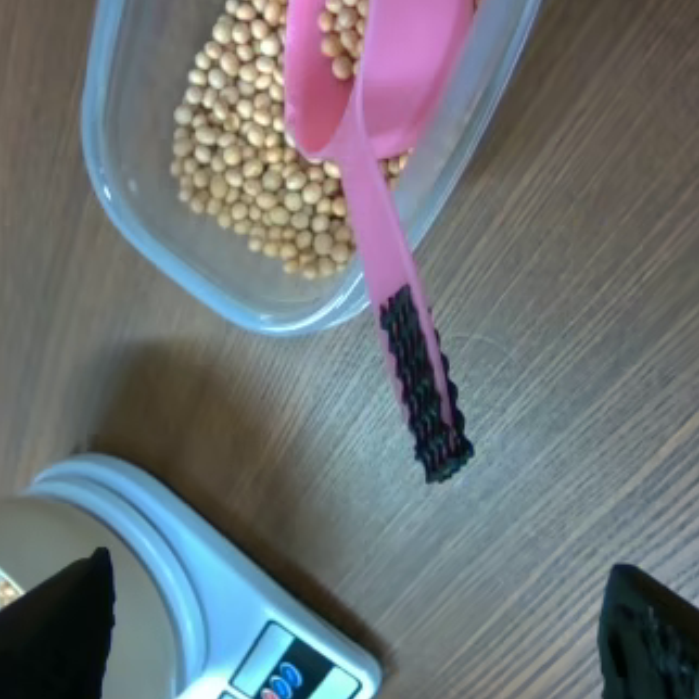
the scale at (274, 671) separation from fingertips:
12 in
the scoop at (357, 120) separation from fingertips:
5 in
